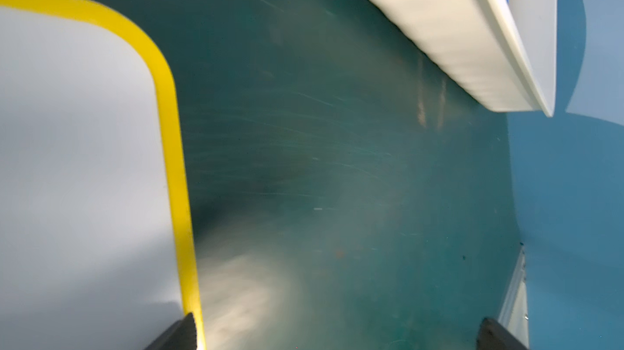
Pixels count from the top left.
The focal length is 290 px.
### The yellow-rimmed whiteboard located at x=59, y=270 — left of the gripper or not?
yes

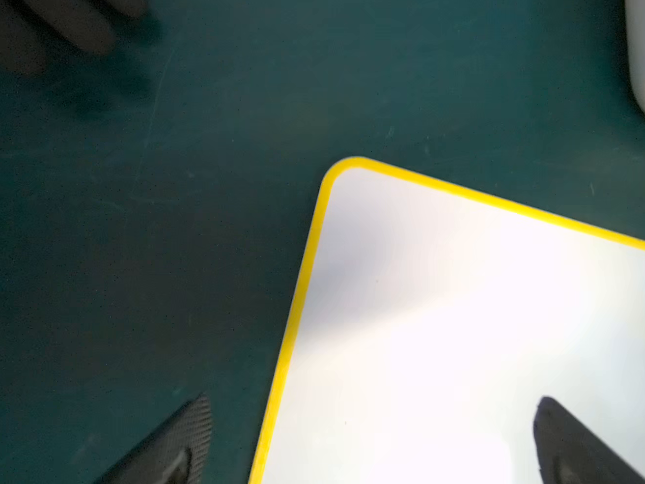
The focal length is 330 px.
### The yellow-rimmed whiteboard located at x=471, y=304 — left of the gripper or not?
no

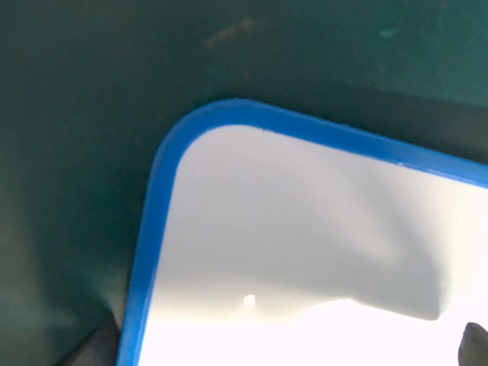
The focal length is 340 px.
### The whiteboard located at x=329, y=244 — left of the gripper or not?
no

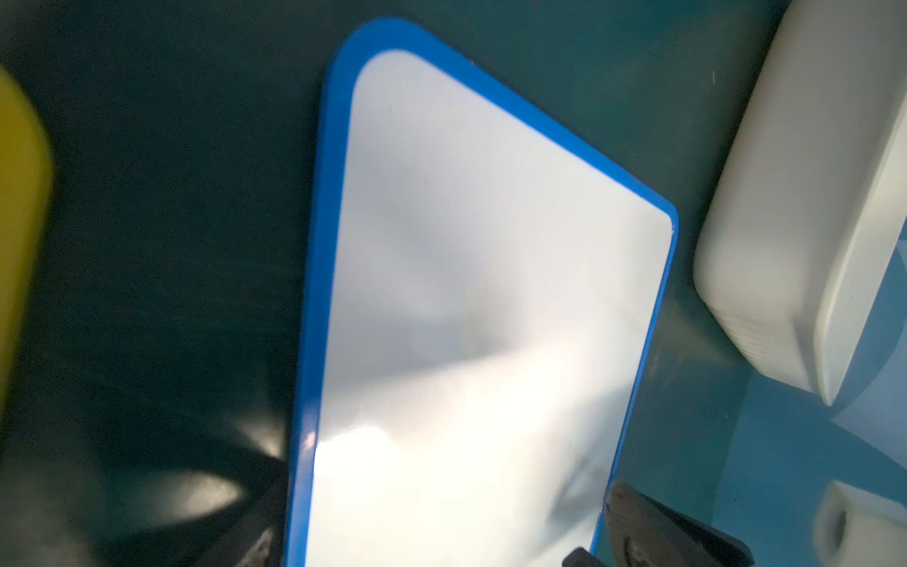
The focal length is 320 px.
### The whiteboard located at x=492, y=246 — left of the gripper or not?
no

